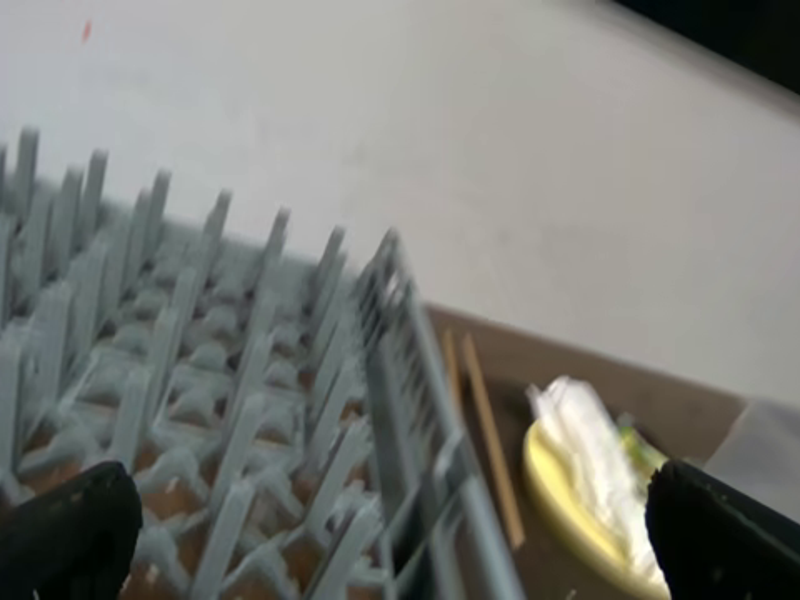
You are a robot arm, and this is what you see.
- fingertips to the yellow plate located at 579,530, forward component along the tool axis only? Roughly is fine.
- 21 centimeters.
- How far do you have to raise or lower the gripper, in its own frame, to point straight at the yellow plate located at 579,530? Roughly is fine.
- Move the gripper 26 centimeters down.
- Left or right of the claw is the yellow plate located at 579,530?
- From what I can see, right.
